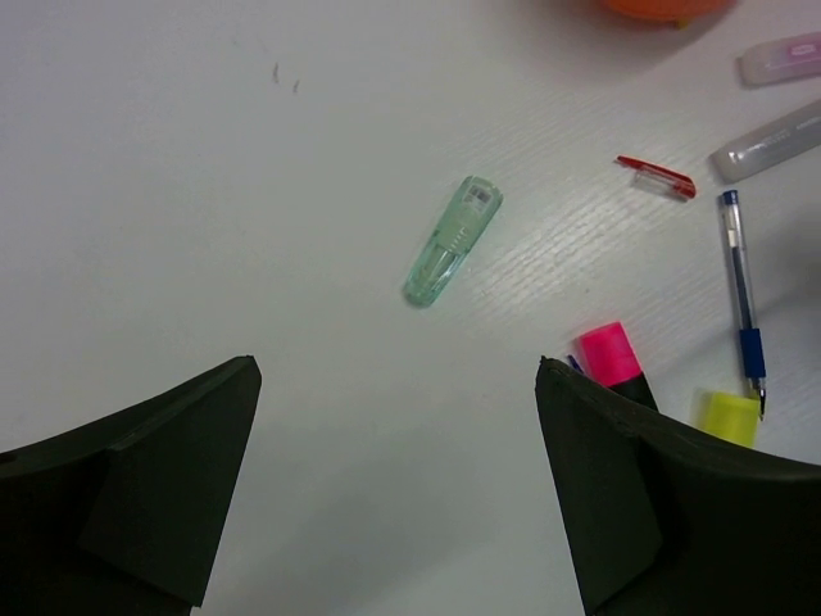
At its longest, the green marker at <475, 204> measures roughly 8.8 cm.
